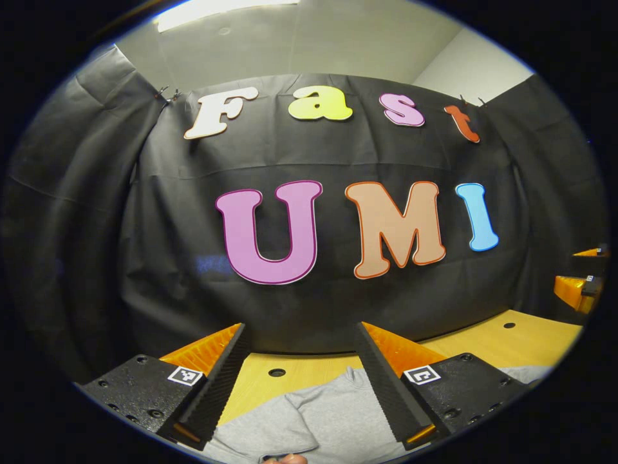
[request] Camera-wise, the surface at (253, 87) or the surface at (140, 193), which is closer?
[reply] That's the surface at (140, 193).
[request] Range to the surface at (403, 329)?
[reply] That's 21.7 inches.
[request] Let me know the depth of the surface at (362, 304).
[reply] I'd say 23.1 inches.
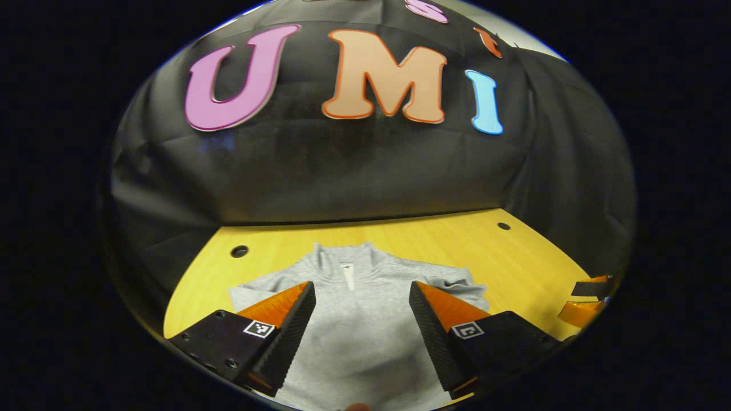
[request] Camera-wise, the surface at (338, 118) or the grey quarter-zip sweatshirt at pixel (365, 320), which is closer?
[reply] That's the grey quarter-zip sweatshirt at pixel (365, 320).
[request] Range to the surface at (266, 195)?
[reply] That's 16.8 inches.
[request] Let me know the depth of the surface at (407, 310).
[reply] I'd say 9.3 inches.
